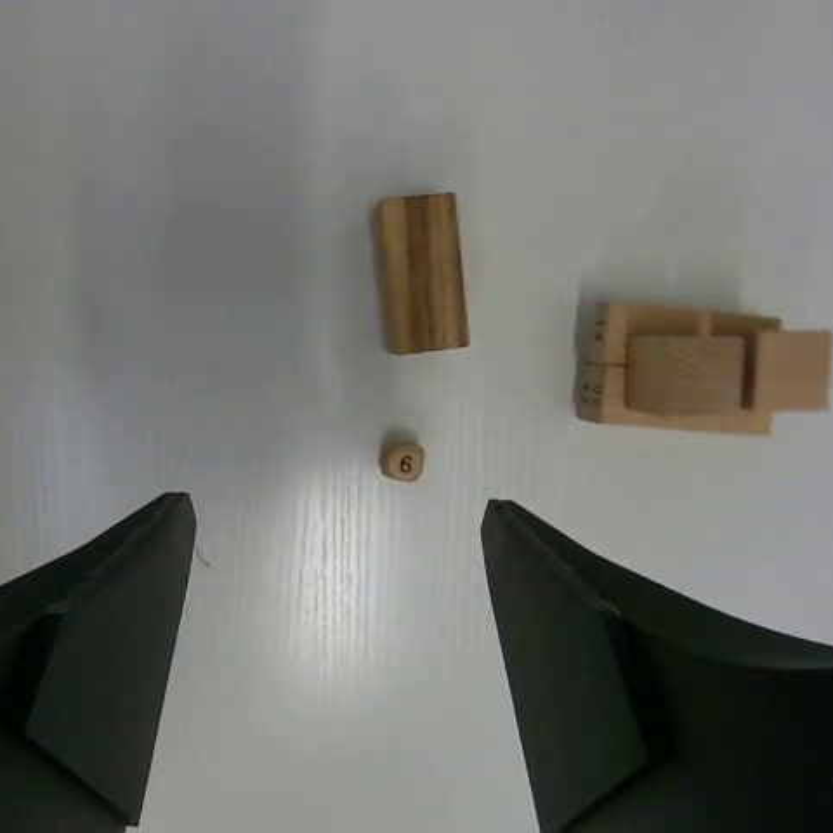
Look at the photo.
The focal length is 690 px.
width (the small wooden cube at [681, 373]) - 28 mm.
